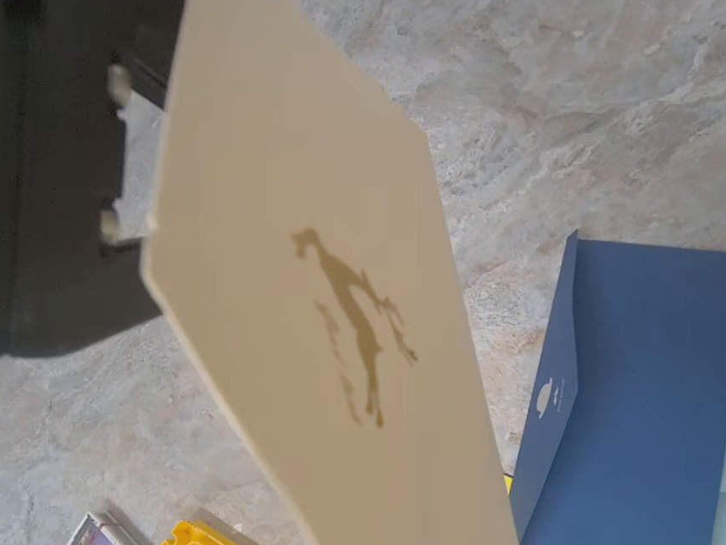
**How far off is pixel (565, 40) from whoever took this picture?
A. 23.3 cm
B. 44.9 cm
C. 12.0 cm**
B

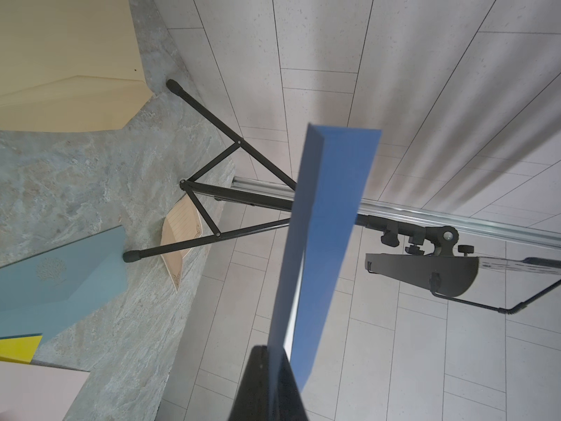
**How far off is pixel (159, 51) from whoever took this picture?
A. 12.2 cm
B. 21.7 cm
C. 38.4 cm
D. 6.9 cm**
C

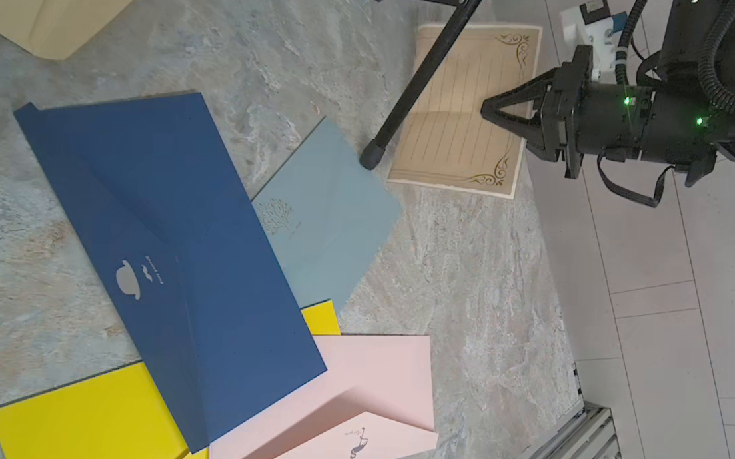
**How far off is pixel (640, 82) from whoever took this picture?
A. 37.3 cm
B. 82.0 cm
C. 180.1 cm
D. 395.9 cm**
A

